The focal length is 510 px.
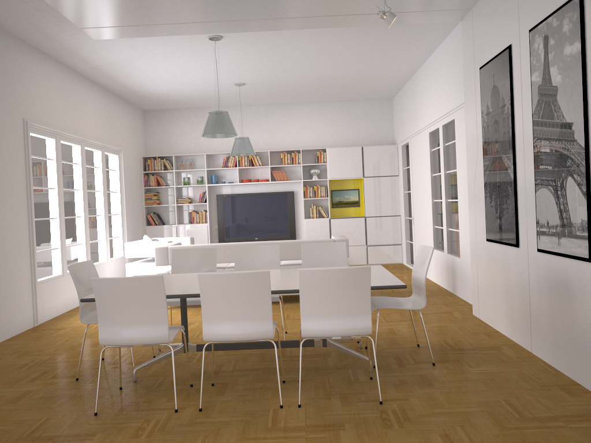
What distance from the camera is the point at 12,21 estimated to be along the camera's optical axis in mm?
5649

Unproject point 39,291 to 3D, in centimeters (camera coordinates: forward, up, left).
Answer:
(637, -100, 319)

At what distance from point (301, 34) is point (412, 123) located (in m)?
3.40

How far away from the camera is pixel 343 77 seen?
8.85 m

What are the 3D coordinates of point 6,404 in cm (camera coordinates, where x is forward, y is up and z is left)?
(368, -140, 208)

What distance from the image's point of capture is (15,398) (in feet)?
12.4

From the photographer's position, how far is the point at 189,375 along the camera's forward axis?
386cm

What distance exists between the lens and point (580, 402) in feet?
10.7

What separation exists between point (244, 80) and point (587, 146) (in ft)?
20.9

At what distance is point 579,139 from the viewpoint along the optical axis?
11.2 feet

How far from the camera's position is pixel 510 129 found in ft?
14.8

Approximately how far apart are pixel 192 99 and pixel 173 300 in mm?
6104

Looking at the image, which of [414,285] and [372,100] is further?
[372,100]

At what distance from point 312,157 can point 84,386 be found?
7659mm

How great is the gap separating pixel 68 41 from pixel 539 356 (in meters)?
6.24

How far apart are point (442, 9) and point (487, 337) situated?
3.37m

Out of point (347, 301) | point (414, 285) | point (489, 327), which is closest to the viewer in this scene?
point (347, 301)

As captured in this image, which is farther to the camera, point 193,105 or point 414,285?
point 193,105

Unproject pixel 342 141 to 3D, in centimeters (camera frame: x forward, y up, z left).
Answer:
(1103, 149, -101)

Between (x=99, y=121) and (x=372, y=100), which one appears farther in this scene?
(x=372, y=100)

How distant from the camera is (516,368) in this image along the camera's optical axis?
3.96 meters

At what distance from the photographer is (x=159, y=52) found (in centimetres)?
698

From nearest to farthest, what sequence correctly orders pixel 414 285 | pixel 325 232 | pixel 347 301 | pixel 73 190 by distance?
pixel 347 301 → pixel 414 285 → pixel 73 190 → pixel 325 232
